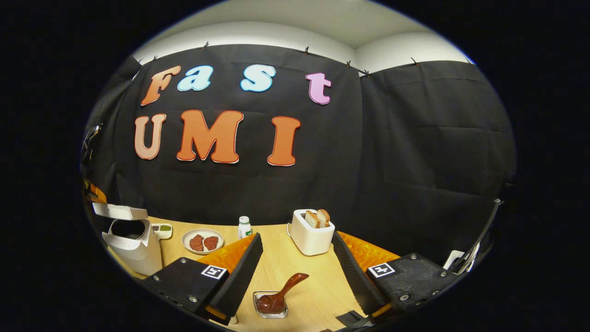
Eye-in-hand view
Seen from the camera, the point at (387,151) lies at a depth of 30.7 inches.
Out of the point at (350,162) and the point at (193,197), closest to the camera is the point at (193,197).
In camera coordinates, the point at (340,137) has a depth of 36.9 inches.
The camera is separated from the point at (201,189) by 27.3 inches.
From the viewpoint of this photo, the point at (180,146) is 24.0 inches away.
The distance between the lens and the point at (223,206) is 29.5 inches.
